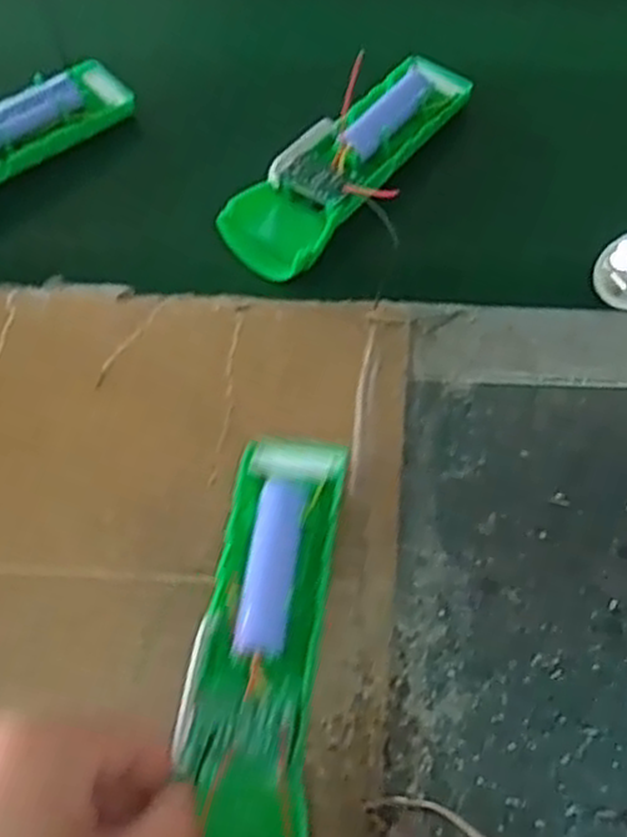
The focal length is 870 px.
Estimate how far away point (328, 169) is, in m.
0.441
